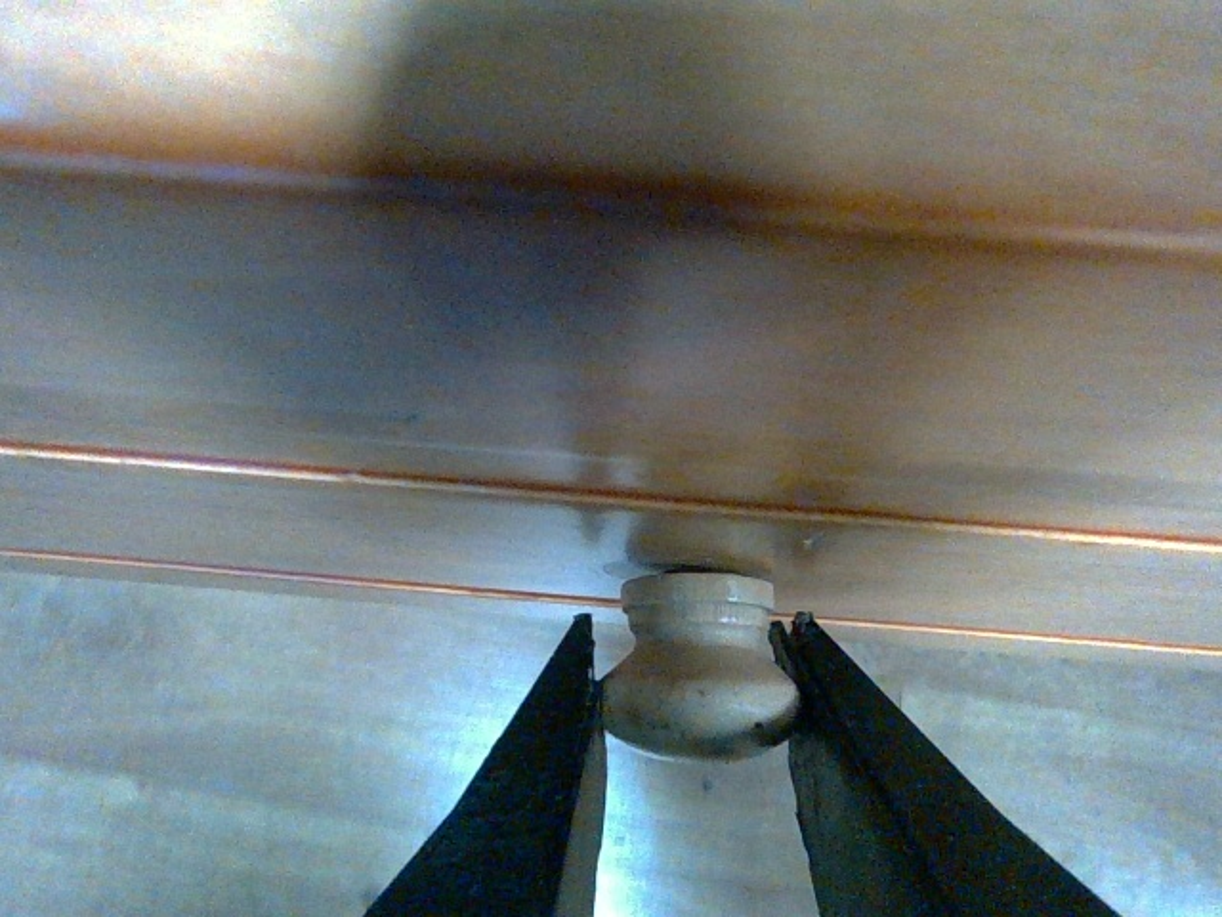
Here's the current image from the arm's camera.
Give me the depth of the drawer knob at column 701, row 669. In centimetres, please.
The camera sees the drawer knob at column 701, row 669 at a depth of 8 centimetres.
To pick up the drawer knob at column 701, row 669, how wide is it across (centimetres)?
The drawer knob at column 701, row 669 has a width of 2 centimetres.
